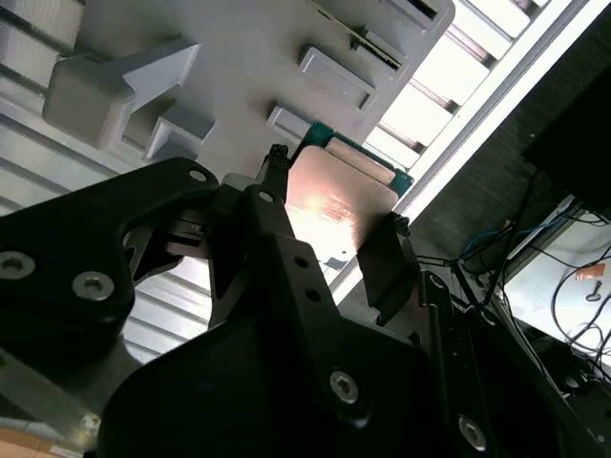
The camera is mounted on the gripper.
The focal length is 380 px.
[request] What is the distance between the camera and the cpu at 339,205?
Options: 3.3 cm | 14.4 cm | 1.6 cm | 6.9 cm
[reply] 14.4 cm
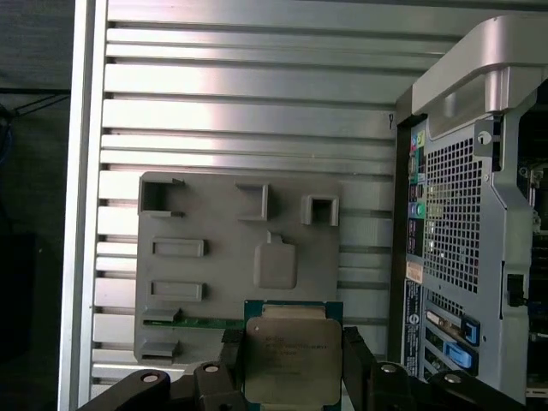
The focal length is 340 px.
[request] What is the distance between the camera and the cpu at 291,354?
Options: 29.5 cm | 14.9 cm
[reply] 14.9 cm
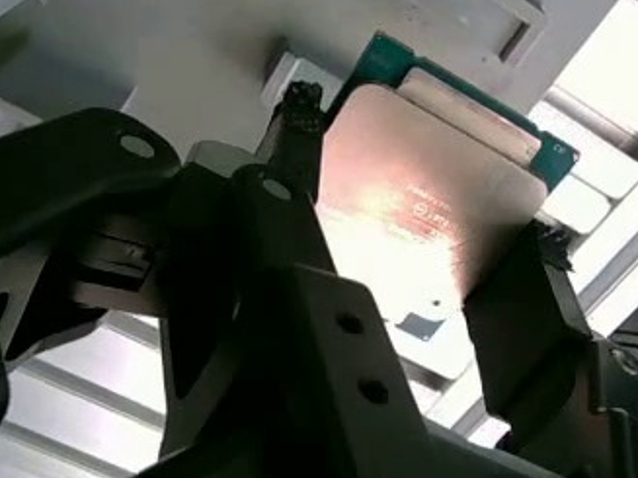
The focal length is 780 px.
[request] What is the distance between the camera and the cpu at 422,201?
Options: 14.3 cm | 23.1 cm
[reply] 14.3 cm
